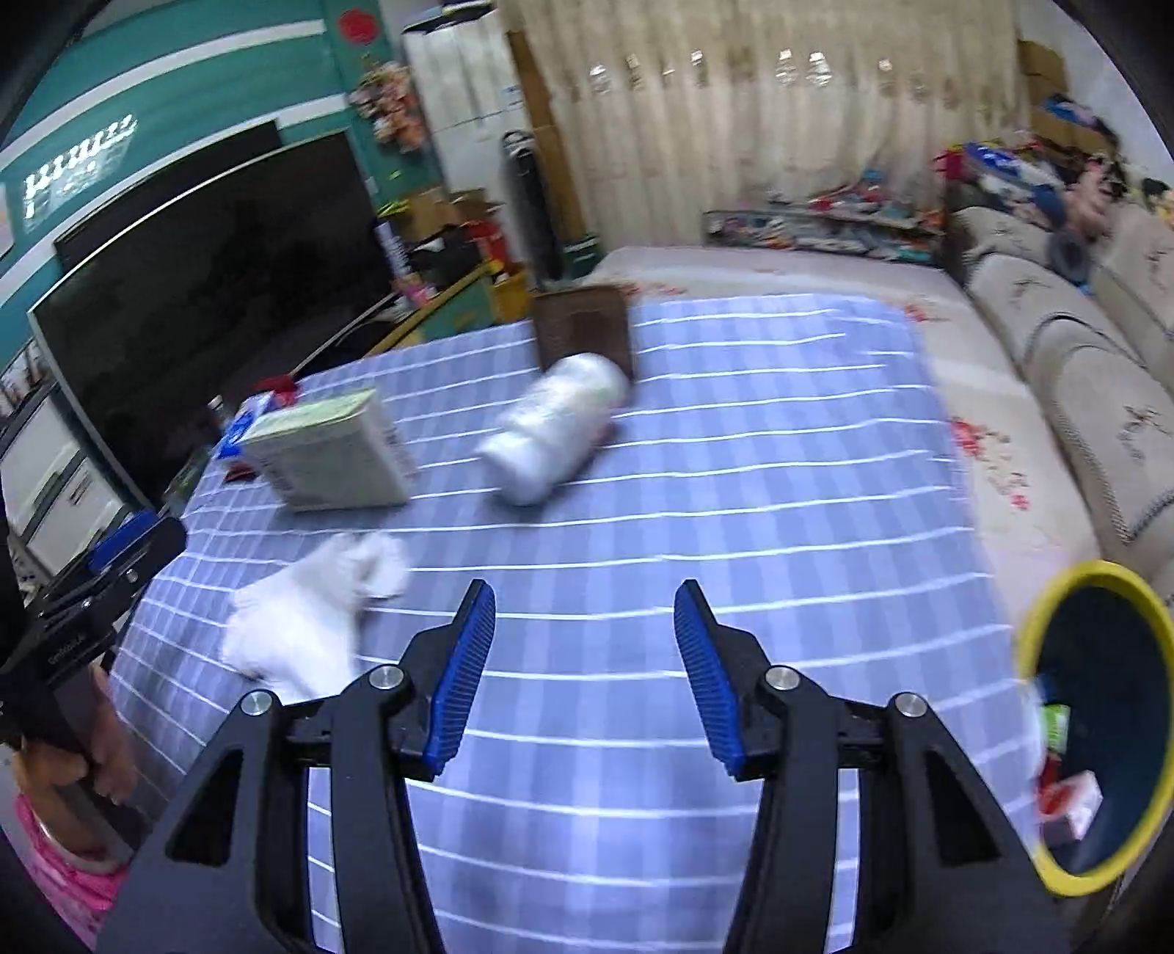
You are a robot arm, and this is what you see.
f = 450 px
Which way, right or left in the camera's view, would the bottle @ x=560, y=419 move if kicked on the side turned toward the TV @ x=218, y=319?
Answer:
right
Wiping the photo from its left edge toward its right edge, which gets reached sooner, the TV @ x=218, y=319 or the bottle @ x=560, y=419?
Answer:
the TV
